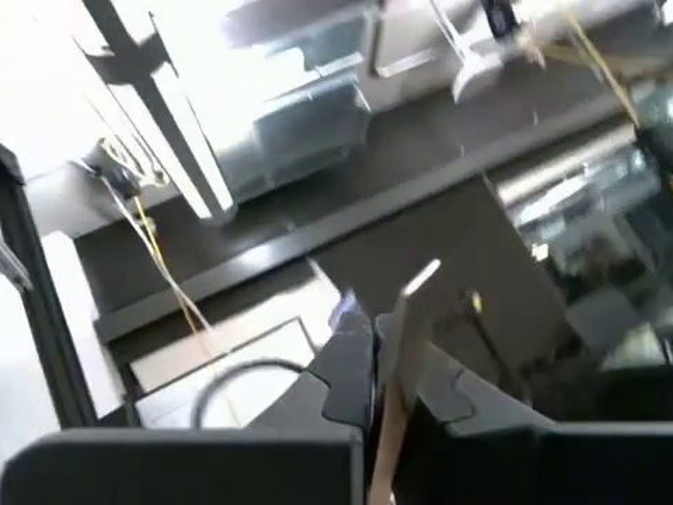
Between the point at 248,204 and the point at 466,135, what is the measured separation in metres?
1.80

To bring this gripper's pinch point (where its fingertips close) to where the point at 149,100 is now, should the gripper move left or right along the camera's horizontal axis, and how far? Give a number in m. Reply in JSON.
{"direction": "left", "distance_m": 0.605}

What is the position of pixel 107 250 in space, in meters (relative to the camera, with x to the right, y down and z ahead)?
(-1.770, -0.016, 3.454)

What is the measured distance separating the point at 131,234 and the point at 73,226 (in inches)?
15.85

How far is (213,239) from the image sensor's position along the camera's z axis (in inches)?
136.75

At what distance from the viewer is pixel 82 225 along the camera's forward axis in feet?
11.02

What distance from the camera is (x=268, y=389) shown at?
285.2cm

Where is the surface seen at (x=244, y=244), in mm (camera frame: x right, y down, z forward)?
(-702, -58, 3458)

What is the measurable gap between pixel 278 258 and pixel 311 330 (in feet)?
1.93

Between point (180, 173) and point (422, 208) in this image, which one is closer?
point (180, 173)

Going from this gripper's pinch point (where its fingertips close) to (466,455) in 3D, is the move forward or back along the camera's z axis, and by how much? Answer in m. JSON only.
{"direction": "back", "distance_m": 0.057}

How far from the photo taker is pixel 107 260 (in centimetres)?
343.5

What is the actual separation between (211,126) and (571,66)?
9.968 feet

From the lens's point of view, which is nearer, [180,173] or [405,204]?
[180,173]

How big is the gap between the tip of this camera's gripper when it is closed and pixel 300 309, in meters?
3.33

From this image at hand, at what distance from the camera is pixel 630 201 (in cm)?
350.8

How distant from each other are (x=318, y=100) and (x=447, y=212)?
1407 millimetres

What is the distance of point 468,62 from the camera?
2.20 meters

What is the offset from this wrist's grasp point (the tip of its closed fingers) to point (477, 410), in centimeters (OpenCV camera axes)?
(1.1, 0.2, -4.8)

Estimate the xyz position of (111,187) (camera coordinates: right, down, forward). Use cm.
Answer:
(-149.0, -43.1, 296.4)

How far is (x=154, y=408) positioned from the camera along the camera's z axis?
3.00 meters

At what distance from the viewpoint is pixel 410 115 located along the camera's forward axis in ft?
12.08

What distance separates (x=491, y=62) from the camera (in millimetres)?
2187

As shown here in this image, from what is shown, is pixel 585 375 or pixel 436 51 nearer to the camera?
pixel 585 375

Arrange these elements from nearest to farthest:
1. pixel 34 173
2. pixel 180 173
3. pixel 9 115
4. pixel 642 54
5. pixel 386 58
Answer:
pixel 180 173 → pixel 9 115 → pixel 34 173 → pixel 386 58 → pixel 642 54

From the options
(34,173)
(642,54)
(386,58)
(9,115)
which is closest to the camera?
(9,115)

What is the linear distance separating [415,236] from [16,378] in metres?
2.86
